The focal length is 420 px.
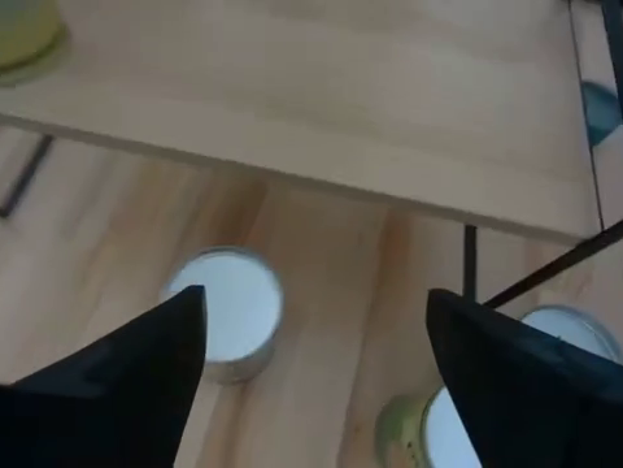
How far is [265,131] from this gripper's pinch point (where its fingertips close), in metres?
0.145

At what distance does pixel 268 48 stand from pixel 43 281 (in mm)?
248

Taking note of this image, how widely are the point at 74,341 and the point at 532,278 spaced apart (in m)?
0.321

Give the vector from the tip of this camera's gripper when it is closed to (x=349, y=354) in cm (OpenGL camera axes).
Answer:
(2.5, -7.3, -21.6)

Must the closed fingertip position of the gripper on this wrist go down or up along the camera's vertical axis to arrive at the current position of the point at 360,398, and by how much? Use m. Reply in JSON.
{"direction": "down", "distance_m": 0.102}

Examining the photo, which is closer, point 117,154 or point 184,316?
point 184,316

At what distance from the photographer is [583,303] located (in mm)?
371

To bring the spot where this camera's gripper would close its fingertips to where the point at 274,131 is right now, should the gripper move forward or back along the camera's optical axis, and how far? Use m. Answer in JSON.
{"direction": "forward", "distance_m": 0.120}

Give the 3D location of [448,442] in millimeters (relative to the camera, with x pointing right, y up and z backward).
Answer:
(70, -107, -218)

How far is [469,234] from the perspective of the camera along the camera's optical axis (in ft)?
1.273

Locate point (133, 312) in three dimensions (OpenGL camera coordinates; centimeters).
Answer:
(-14.0, -6.1, -31.9)

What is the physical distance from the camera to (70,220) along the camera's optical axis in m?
0.347

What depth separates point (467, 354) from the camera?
0.296 feet

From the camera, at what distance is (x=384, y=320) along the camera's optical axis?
0.342 m

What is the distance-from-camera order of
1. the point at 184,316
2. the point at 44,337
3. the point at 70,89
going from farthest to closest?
the point at 44,337 > the point at 70,89 > the point at 184,316

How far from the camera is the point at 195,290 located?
0.102 meters

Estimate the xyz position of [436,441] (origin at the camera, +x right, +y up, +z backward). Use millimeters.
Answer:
(64, -106, -217)

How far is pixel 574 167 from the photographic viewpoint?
24.5 centimetres

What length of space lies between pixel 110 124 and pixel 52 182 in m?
0.189

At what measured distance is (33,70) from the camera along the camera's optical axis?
222 mm

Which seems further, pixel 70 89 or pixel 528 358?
pixel 70 89

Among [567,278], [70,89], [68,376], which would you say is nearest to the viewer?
[68,376]

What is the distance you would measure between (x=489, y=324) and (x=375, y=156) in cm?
15.7

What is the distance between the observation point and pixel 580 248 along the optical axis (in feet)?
0.740

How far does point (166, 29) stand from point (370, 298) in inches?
9.65

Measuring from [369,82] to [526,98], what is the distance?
0.099 metres

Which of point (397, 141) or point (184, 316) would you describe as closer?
point (184, 316)
